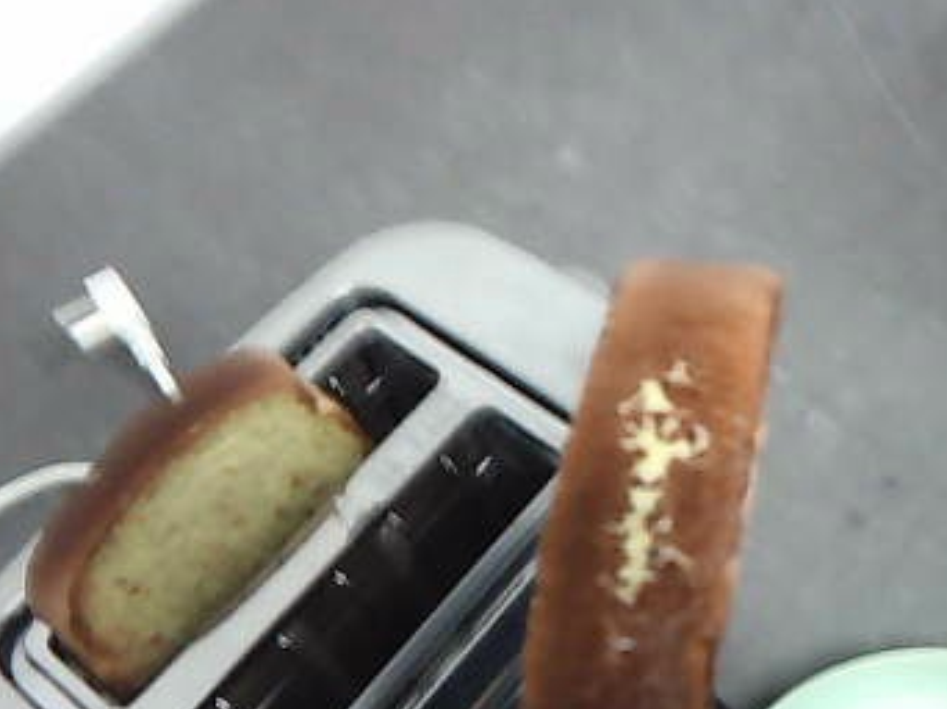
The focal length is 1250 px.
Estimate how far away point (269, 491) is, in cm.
39.3
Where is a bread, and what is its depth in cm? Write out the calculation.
Location: (214, 480)
Endpoints: (56, 634), (311, 388)
Size in the image = √((311 - 56)² + (634 - 388)²) = 354 px
Physical size ≈ 10.1 cm
Depth = focal length · physical size / size in the image = 1250 · 10.1 / 354 = 35.7 cm
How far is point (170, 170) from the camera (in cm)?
71.3
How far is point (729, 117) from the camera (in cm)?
69.1
